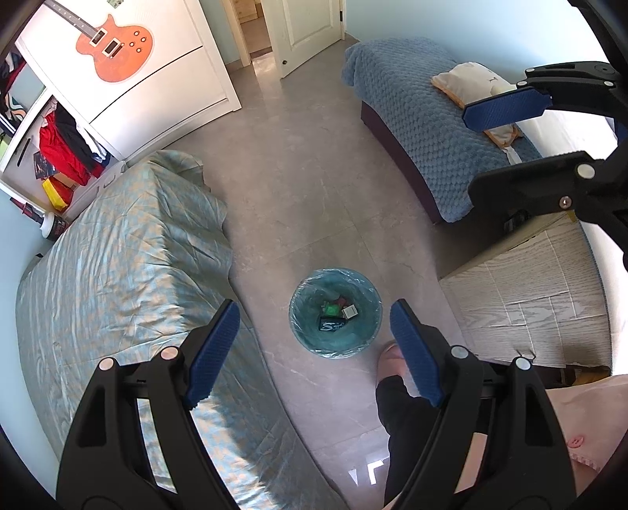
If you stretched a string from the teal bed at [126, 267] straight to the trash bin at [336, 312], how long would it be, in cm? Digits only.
67.3
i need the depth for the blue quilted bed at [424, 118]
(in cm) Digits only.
62.3
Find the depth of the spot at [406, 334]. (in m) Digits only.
0.092
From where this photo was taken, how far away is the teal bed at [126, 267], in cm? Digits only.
48.7
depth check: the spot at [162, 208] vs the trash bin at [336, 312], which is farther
trash bin at [336, 312]
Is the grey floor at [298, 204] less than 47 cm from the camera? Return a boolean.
false
